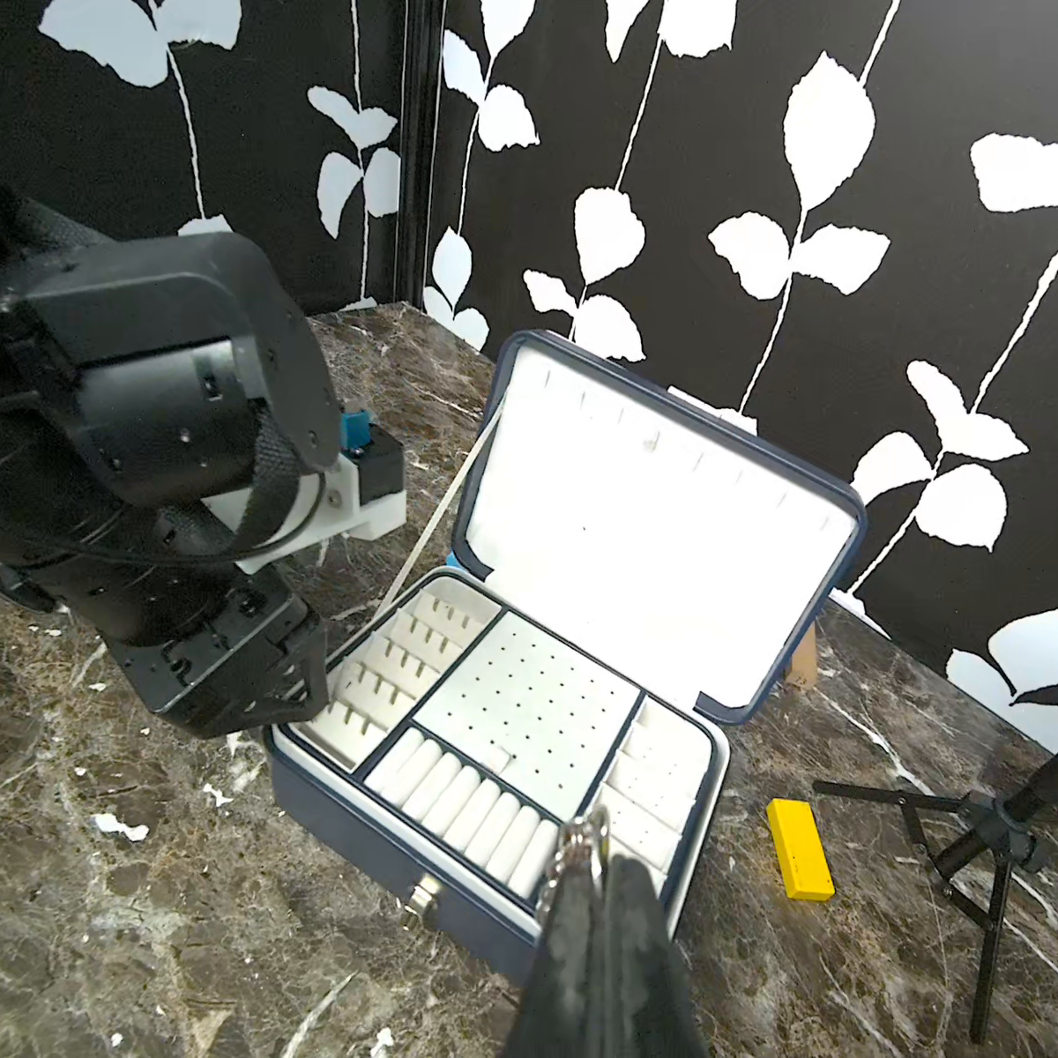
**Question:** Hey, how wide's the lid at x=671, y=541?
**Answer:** 16.6 cm or so.

